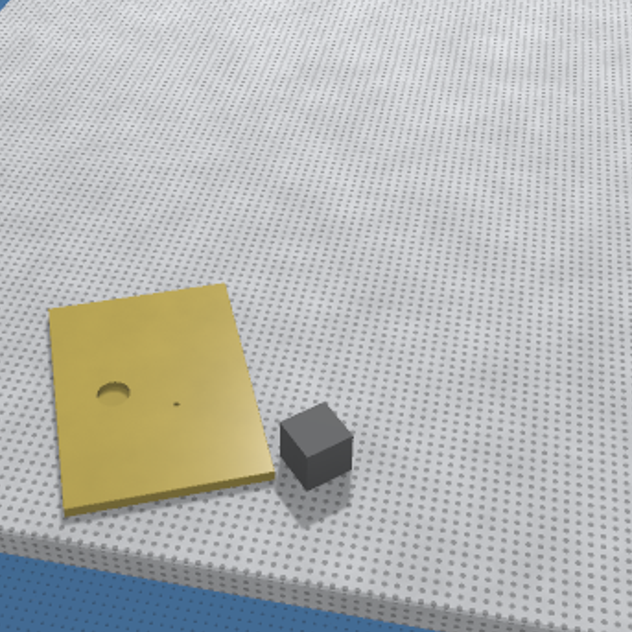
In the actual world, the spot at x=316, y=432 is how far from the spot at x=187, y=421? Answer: 4.3 inches.
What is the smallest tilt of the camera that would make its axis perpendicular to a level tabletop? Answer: 47 deg.
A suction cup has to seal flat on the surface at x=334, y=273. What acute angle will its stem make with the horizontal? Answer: 90 deg.
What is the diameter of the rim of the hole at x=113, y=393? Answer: 1.0 inches.
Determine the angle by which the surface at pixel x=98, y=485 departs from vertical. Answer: 90 deg.
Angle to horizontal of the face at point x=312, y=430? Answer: 0 deg.
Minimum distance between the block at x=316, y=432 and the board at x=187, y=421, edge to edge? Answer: 0.3 inches.
